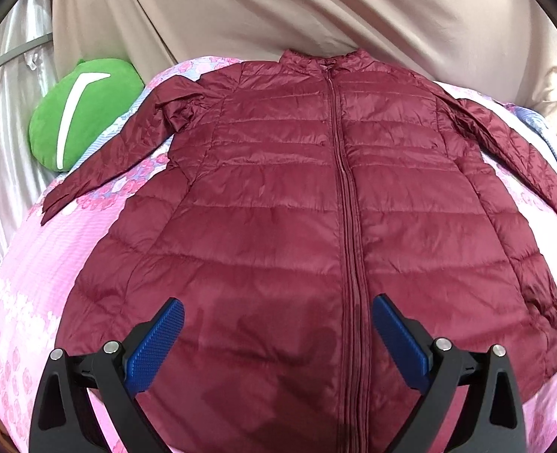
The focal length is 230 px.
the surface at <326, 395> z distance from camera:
111 mm
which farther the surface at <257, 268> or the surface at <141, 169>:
the surface at <141, 169>
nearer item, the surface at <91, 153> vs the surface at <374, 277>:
the surface at <374, 277>
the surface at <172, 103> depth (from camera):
324 mm
